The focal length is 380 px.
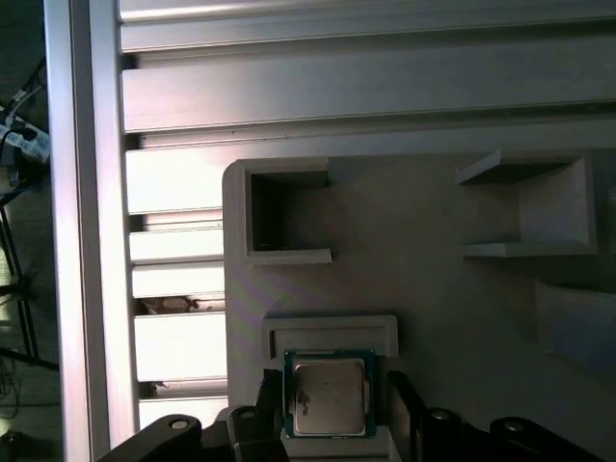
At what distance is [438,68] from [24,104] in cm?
122.9

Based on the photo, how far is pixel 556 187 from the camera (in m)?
0.146

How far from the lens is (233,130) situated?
183 mm

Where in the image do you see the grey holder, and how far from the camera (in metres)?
(432, 289), 0.170 metres

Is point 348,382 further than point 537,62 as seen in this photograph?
No

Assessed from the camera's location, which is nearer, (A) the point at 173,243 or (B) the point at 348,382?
(B) the point at 348,382

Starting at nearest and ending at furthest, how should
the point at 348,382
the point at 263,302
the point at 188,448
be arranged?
the point at 188,448, the point at 348,382, the point at 263,302

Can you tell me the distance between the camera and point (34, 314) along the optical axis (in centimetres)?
102.2

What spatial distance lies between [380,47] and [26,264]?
117.7cm

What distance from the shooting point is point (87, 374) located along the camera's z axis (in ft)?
0.588

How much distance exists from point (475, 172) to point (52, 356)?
120.7 cm

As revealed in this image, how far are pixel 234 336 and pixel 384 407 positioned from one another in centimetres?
7.1

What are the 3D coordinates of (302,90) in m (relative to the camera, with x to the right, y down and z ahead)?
(-0.003, -0.067, 0.182)

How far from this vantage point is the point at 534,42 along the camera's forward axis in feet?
0.593

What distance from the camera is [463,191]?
0.172 metres

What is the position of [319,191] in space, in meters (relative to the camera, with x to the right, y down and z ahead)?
(0.005, -0.018, 0.173)

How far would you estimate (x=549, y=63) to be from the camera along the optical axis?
0.180 m

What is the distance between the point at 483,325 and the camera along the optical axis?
170 mm

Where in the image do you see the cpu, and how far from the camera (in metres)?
(328, 394), 0.151 metres
